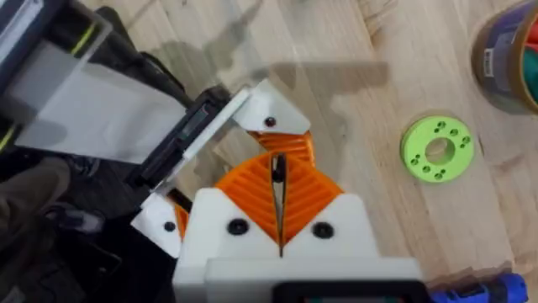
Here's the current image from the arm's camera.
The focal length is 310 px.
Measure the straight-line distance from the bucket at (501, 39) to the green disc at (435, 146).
It comes to 15 centimetres.
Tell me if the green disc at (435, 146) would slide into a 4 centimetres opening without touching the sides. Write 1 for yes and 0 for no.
0
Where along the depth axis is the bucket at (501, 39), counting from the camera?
Close to 33 centimetres.
